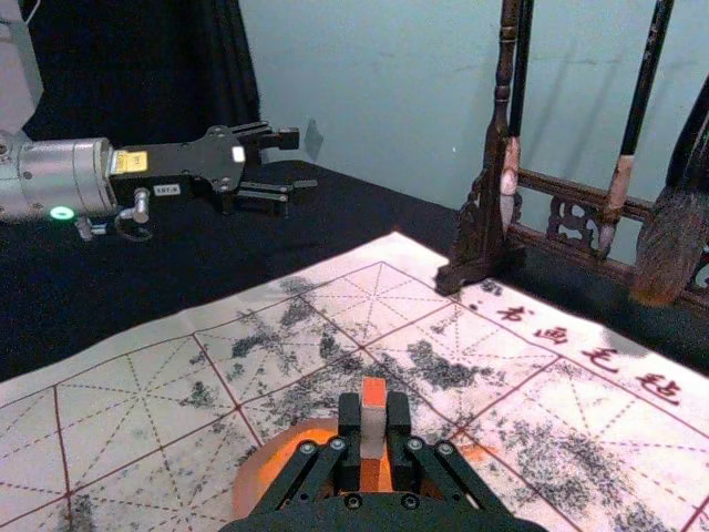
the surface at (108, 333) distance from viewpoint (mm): 370
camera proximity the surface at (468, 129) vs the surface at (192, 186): surface at (192, 186)
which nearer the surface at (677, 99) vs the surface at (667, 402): surface at (667, 402)
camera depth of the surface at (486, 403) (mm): 271
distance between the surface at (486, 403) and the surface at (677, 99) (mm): 285
